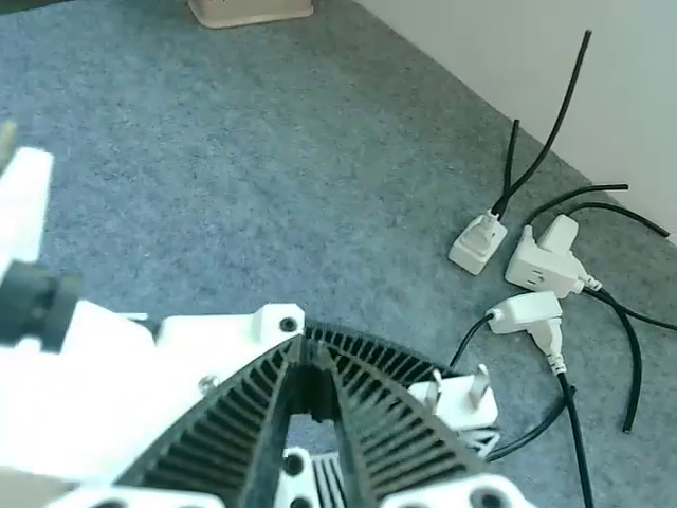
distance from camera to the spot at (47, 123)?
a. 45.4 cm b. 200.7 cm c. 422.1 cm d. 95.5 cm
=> a
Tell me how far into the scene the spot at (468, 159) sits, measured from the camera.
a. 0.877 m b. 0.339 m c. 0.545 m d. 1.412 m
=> c
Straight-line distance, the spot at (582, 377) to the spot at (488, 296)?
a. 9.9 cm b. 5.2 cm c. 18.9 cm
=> a
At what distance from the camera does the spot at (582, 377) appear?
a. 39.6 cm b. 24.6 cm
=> a
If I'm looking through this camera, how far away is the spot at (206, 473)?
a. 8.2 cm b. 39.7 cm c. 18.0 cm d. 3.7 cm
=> a
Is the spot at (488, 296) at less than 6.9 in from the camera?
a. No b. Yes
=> a
